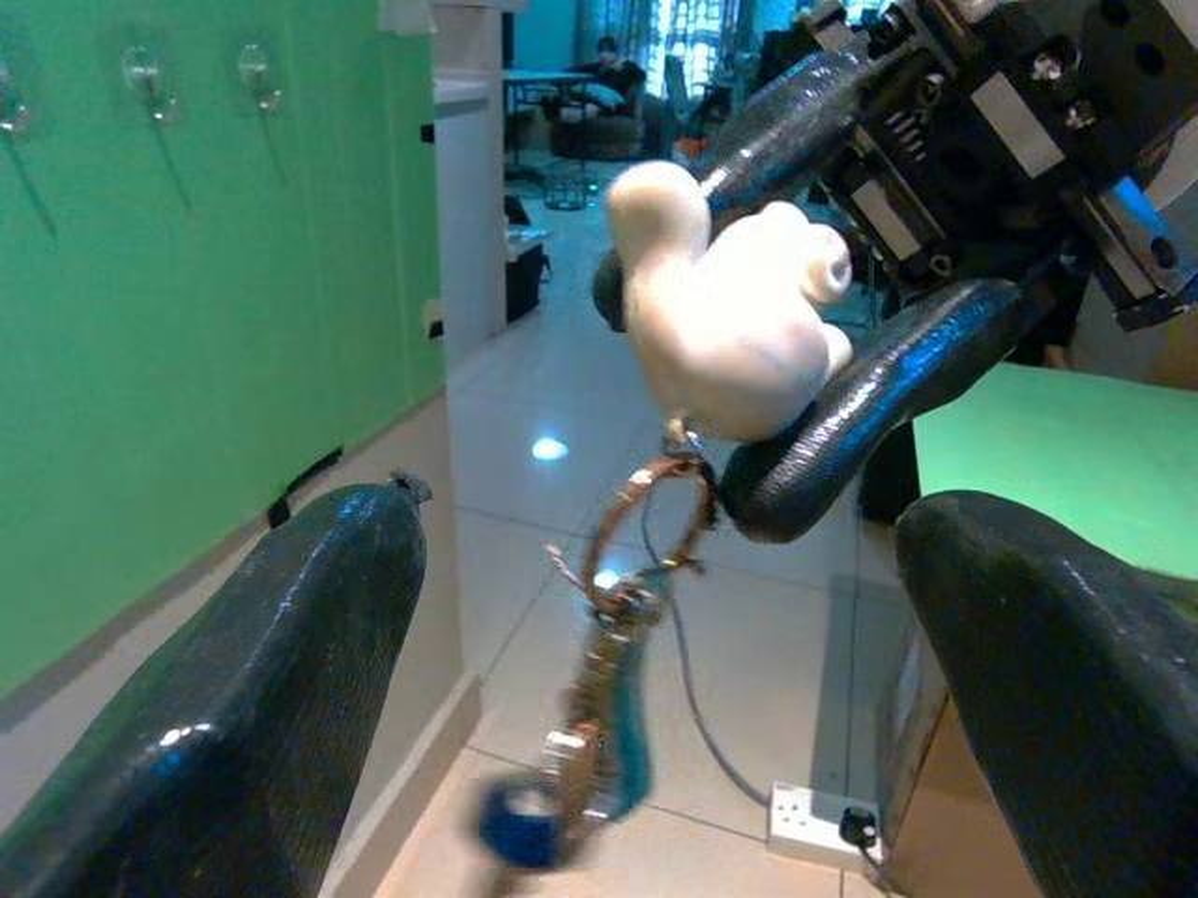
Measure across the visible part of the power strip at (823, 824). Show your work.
Real span ≈ 8.5 cm
Edges: (815, 863), (830, 794)
Span in the image = √((830 - 815)² + (863 - 794)²) = 71 px
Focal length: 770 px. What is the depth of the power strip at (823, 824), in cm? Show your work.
Distance from the camera = focal length · real span / span in the image = 770 · 8.5 / 71 = 92.2 cm
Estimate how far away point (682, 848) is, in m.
0.969
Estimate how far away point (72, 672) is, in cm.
47.8
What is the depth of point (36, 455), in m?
0.425
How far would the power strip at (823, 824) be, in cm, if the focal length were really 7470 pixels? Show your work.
Distance from the camera = focal length · real span / span in the image = 7470 · 8.5 / 71 = 894.3 cm
